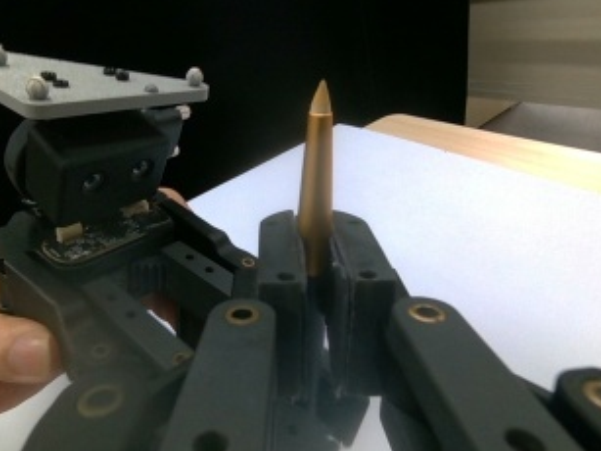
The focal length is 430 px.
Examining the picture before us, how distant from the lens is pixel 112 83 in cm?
13.1

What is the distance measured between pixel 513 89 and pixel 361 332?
1794mm

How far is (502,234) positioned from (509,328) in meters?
0.100

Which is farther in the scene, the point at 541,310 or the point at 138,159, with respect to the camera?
the point at 541,310

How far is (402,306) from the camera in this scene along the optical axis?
73 millimetres

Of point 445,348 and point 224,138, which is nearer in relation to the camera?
point 445,348

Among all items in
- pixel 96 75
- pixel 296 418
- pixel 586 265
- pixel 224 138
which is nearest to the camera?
pixel 296 418

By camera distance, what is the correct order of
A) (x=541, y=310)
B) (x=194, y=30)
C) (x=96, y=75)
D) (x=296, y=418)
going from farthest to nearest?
(x=194, y=30) → (x=541, y=310) → (x=96, y=75) → (x=296, y=418)

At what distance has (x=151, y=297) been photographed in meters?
0.175

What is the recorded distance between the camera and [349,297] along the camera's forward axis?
7.9 cm

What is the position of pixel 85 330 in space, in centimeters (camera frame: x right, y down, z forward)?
(-6.3, 3.0, 12.0)

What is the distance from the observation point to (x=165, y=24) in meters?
1.093

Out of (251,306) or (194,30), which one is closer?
(251,306)

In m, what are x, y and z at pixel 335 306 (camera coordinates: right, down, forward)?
(0.007, 0.016, 0.085)

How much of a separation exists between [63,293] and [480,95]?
6.125 ft

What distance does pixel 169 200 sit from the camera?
0.185 meters

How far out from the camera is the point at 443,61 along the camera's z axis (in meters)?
1.315

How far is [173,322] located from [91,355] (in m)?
0.066

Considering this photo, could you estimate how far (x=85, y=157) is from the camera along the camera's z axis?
127mm

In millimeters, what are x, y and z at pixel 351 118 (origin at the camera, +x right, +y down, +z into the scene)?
(187, -400, 1603)

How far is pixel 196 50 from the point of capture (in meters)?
1.162

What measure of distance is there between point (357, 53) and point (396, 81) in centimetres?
17.1
